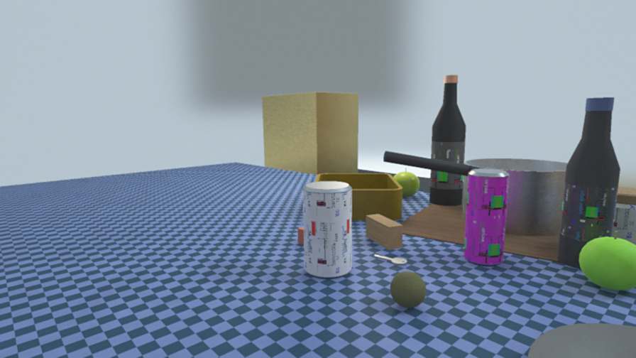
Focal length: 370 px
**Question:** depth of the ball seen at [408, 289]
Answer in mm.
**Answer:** The camera is 398 millimetres from the ball seen at [408, 289].

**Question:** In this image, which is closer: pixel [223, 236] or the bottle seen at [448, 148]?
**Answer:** I'd say pixel [223, 236].

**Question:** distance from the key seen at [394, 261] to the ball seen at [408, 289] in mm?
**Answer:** 144 millimetres or so.

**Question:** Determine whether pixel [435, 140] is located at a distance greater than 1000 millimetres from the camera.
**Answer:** no

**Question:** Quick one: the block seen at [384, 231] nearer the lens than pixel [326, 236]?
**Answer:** no

